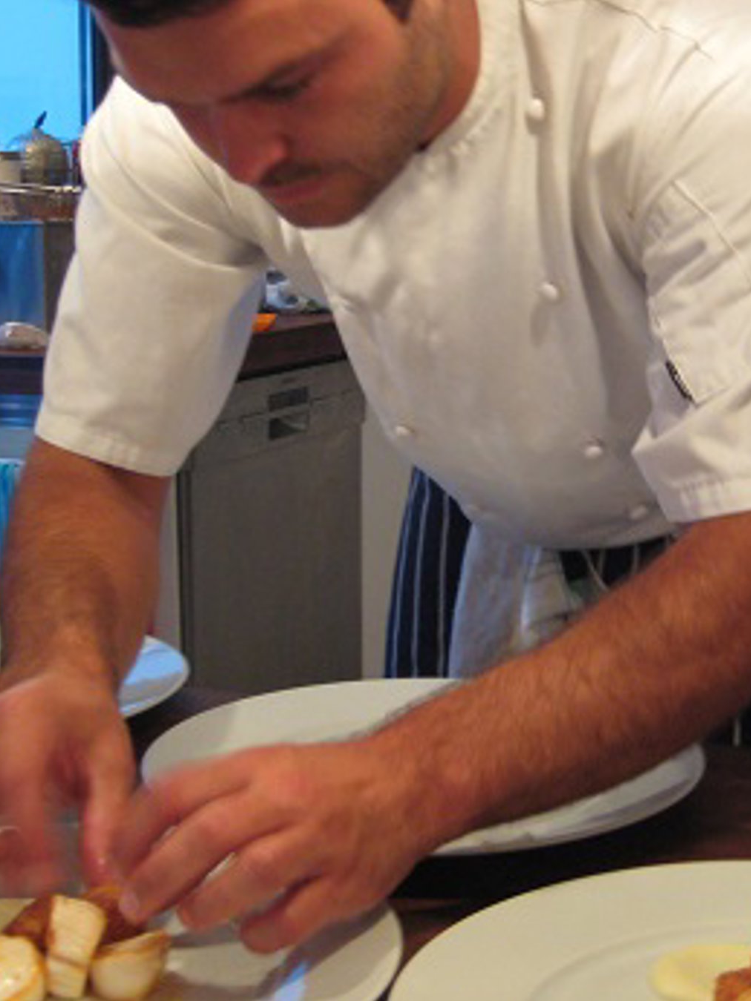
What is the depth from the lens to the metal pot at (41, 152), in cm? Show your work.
Opposite edges: (43, 110), (49, 185)
Physical size across the view ≈ 11.8 cm
Apparent size = √((49 - 43)² + (185 - 110)²) = 75 px
Focal length ≈ 1690 px
Depth = focal length · physical size / apparent size = 1690 · 11.8 / 75 = 265.9 cm
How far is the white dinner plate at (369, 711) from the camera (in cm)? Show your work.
Opposite edges: (144, 774), (703, 753)
Physical size across the view ≈ 31.9 cm
Apparent size = √((703 - 144)² + (774 - 753)²) = 559 px
Depth = focal length · physical size / apparent size = 1690 · 31.9 / 559 = 96.4 cm
